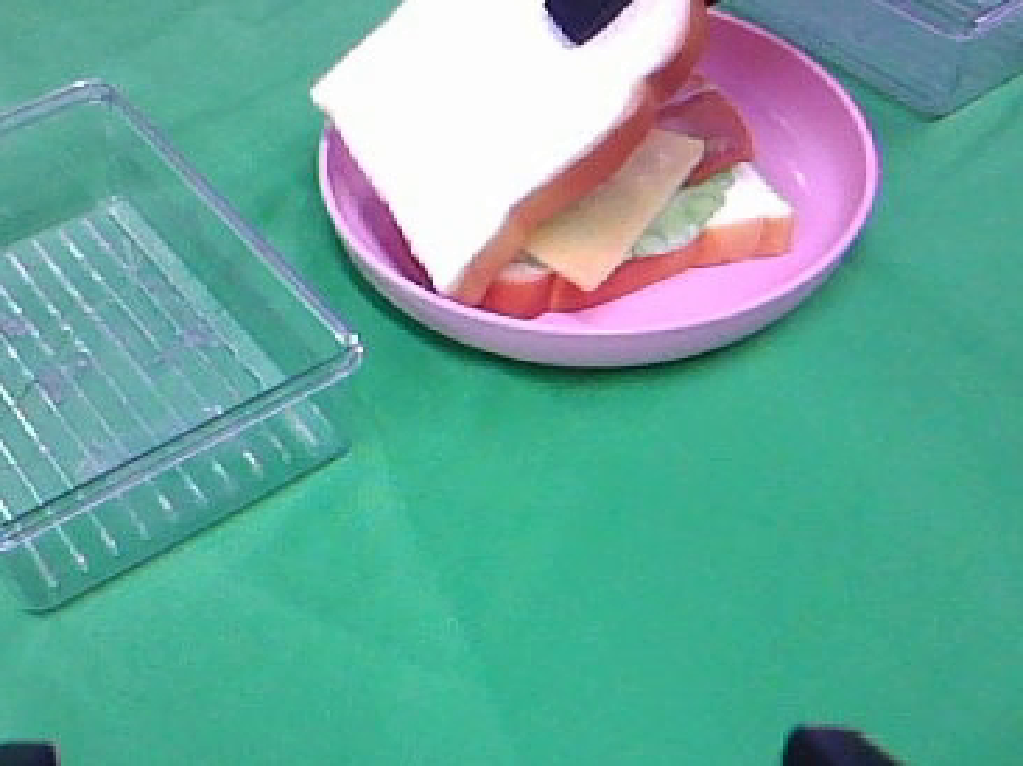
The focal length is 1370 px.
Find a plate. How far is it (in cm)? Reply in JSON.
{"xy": [814, 138], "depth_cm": 54.6}
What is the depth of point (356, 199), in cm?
53.3
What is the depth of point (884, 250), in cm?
53.0
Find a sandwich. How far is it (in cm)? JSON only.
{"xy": [552, 174], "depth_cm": 46.0}
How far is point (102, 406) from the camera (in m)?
0.491
